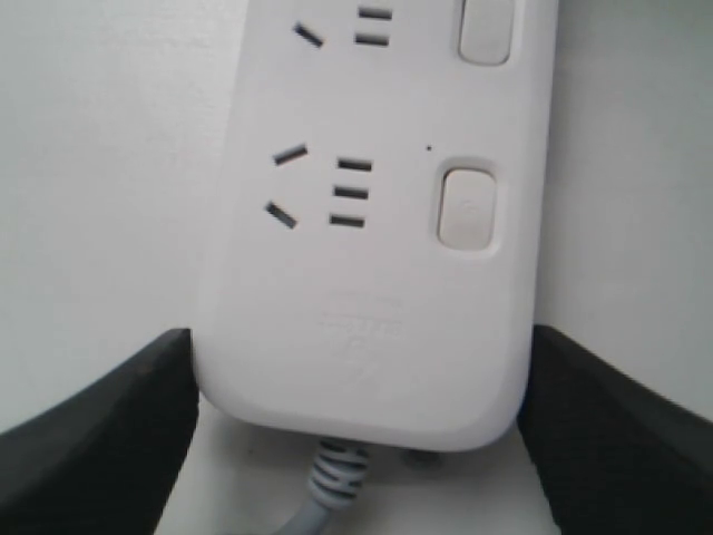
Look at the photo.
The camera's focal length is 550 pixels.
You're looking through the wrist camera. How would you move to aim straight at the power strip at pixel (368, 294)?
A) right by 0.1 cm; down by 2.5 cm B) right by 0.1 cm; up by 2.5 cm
B
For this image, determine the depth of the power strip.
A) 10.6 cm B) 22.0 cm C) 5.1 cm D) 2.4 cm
A
